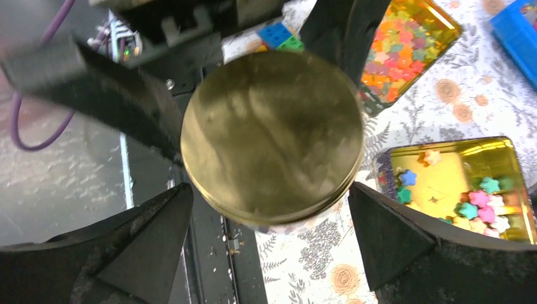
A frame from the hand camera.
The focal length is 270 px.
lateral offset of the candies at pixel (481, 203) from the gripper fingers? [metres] It's 0.294 metres to the right.
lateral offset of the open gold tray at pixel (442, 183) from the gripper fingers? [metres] It's 0.251 metres to the right.
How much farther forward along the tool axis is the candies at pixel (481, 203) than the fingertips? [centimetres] Approx. 10.9 centimetres.
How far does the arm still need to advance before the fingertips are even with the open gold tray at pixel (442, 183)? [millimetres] The open gold tray at pixel (442, 183): 140 millimetres.
